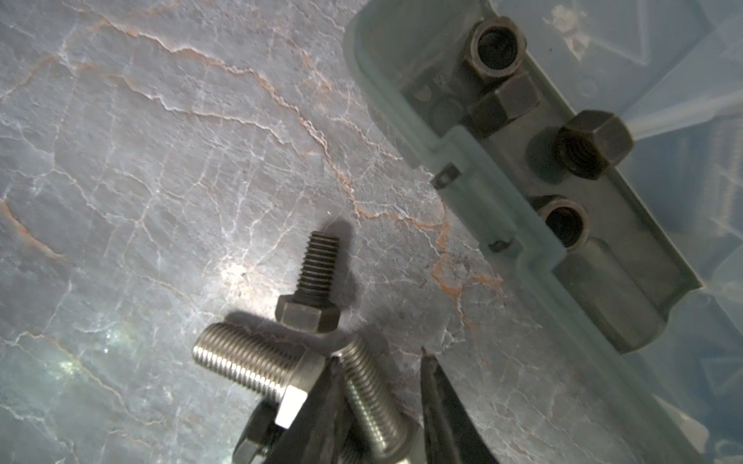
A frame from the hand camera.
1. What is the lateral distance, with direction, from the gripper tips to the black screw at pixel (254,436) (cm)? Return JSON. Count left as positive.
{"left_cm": 4.7}
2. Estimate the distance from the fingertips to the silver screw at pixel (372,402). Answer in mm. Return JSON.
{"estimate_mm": 13}
